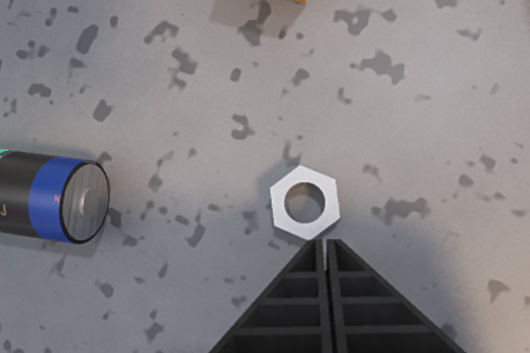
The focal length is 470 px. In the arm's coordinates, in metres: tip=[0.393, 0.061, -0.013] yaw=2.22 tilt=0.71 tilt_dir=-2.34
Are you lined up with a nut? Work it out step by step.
Nut: at (285, 193)
Where the gripper would land, going straight down: (330, 252)
Gap right in the picture ~ -0.012 m
Gap up in the picture ~ 0.018 m
Picture right, in the arm's axes = (cos(yaw), sin(yaw)) = (cos(2.22), sin(2.22)) = (-0.605, 0.797)
Picture up, in the arm's axes = (-sin(yaw), cos(yaw)) = (-0.797, -0.605)
Move = gap right * picture right + gap up * picture up = -0.012 * (-0.605, 0.797) + 0.018 * (-0.797, -0.605) = (-0.007, -0.020) m
Target = tip + move = (0.393, 0.061) + (-0.007, -0.020) = (0.386, 0.041) m
Length of the move = sqrt((-0.007)**2 + (-0.020)**2) = 0.021 m
Lined up (within 0.02 m)? 0.021 >= 0.02, so no
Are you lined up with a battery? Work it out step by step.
Battery: at (10, 191)
Where the gripper would land, going straight down: (330, 252)
Gap right in the picture ~ -0.089 m
Gap up in the picture ~ 0.020 m
Picture right, in the arm's axes = (cos(yaw), sin(yaw)) = (cos(2.22), sin(2.22)) = (-0.605, 0.797)
Picture up, in the arm's axes = (-sin(yaw), cos(yaw)) = (-0.797, -0.605)
Move = gap right * picture right + gap up * picture up = -0.089 * (-0.605, 0.797) + 0.020 * (-0.797, -0.605) = (0.038, -0.083) m
Target = tip + move = (0.393, 0.061) + (0.038, -0.083) = (0.431, -0.022) m
Length of the move = sqrt(0.038**2 + (-0.083)**2) = 0.091 m
Lined up (within 0.02 m)? 0.091 >= 0.02, so no
